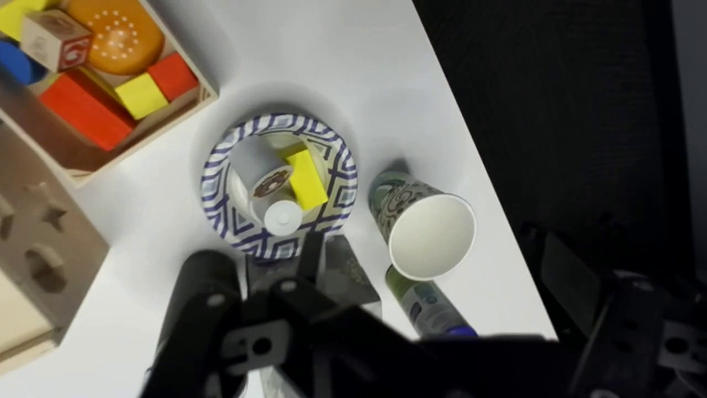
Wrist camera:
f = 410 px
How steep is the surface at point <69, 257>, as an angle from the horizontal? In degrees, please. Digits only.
90

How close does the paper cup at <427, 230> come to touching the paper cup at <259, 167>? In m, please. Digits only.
0.091

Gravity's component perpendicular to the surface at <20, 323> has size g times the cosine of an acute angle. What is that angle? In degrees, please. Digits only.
4

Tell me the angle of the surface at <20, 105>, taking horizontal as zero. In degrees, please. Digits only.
84

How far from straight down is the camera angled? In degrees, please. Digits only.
27

